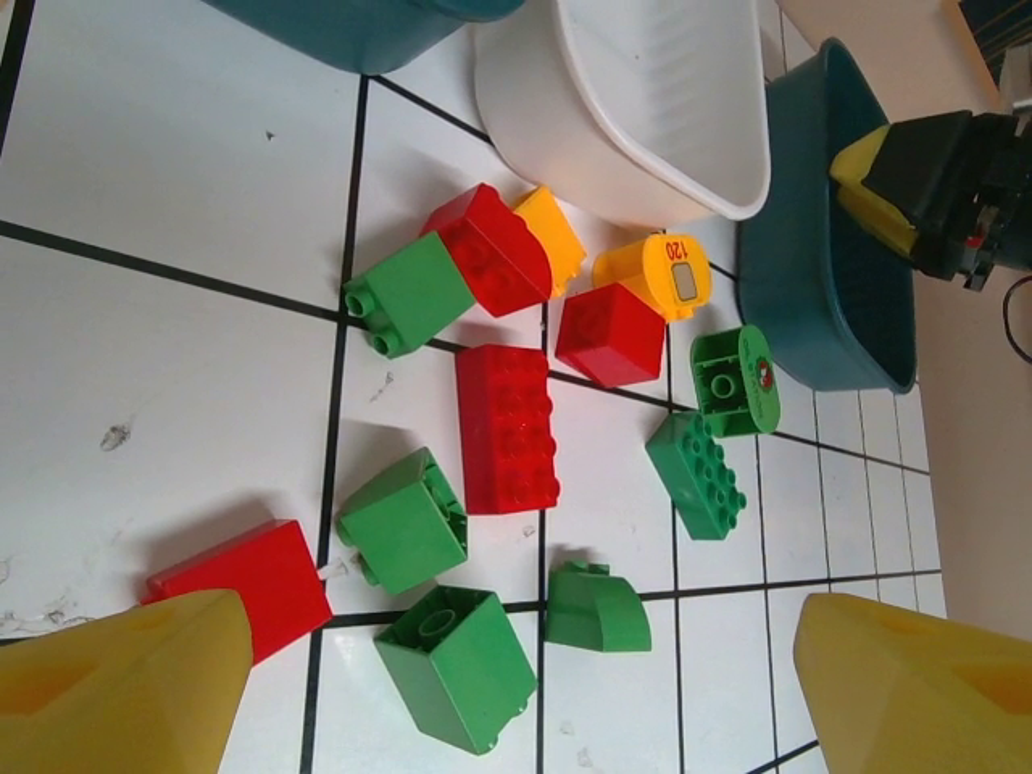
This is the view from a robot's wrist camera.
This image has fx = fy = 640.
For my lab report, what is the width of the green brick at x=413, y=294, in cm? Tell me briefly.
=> 4.0 cm
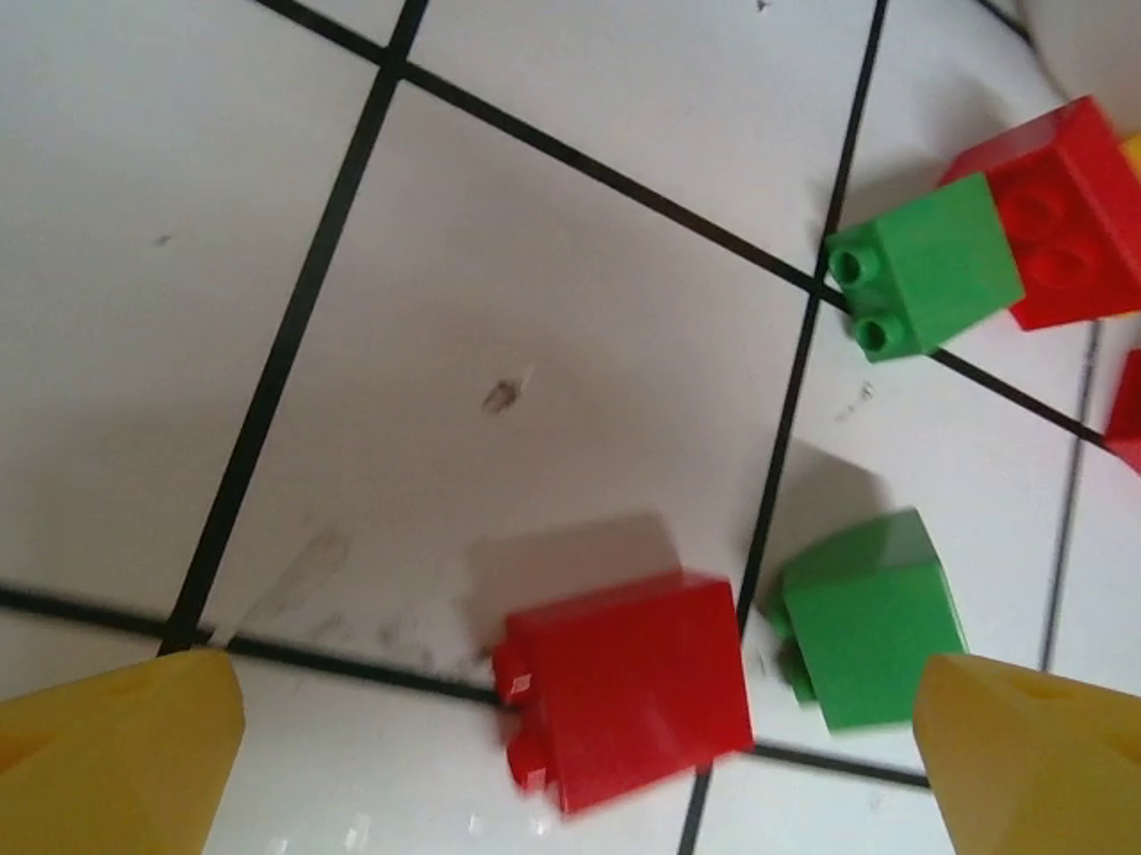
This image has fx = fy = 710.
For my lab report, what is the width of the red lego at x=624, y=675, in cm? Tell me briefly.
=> 4.0 cm
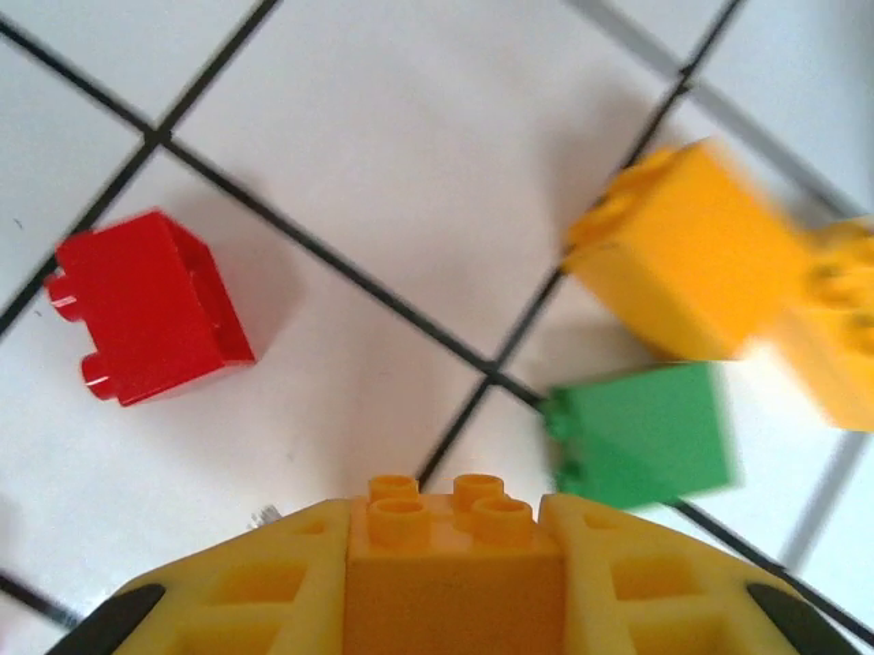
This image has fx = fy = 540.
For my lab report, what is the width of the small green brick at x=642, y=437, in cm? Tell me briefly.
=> 4.0 cm
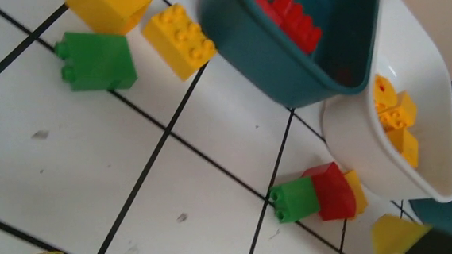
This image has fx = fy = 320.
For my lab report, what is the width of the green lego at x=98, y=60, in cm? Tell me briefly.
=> 4.0 cm
